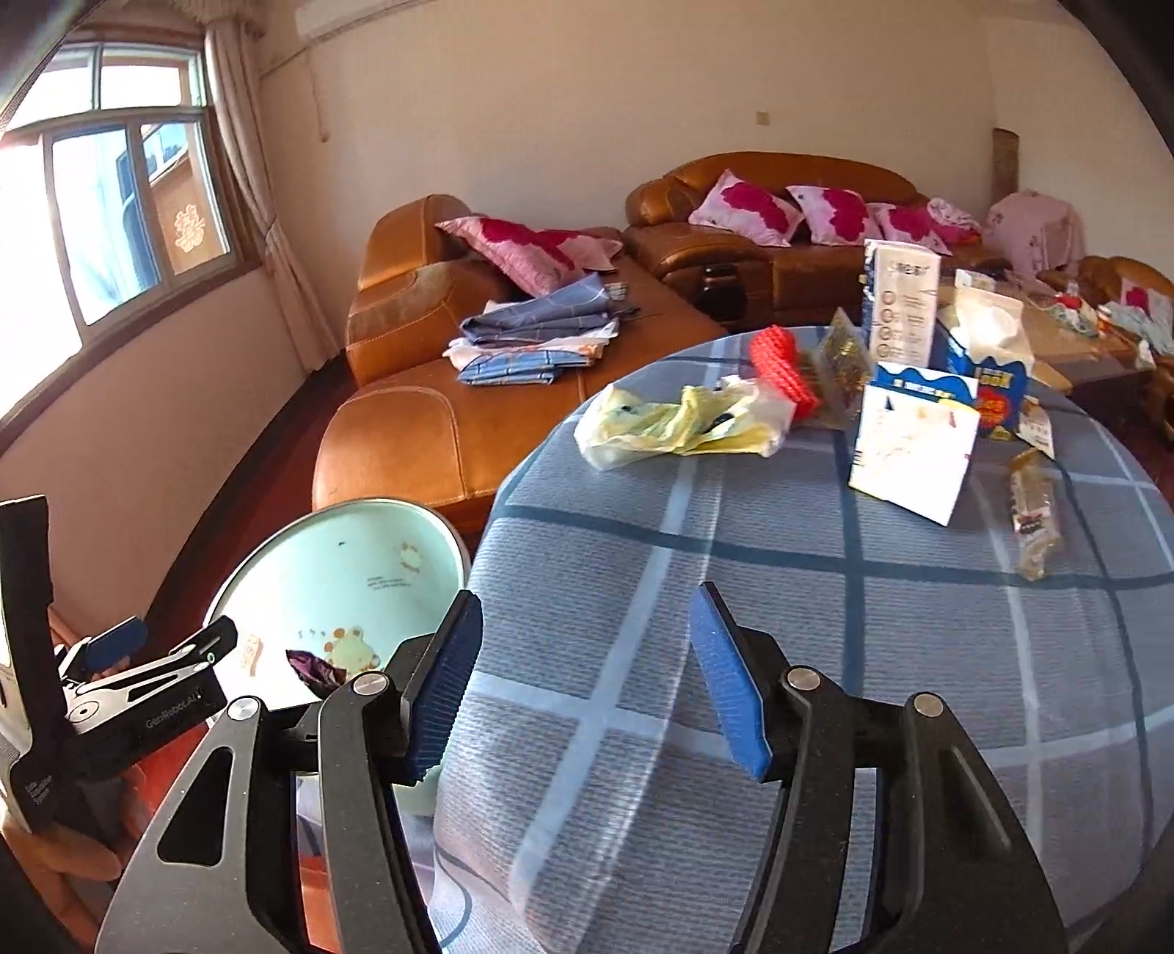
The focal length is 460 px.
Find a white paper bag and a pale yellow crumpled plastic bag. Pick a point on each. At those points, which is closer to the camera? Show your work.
White paper bag: pixel (914, 456), depth ≈ 20.4 cm
Pale yellow crumpled plastic bag: pixel (676, 430), depth ≈ 26.2 cm
Depths: 20.4 < 26.2
Closer: white paper bag
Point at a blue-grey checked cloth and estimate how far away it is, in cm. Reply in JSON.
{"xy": [807, 587], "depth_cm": 20.1}
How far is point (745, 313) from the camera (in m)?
1.728
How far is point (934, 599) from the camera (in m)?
0.174
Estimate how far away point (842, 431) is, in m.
0.290
